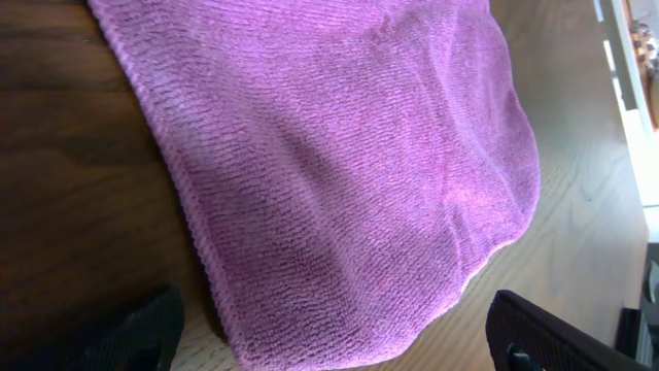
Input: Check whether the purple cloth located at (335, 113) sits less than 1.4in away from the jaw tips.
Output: No
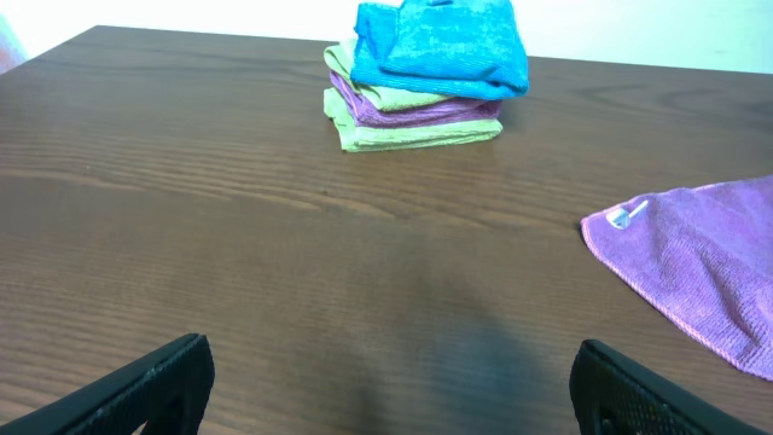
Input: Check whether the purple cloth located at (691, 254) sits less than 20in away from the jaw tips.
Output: Yes
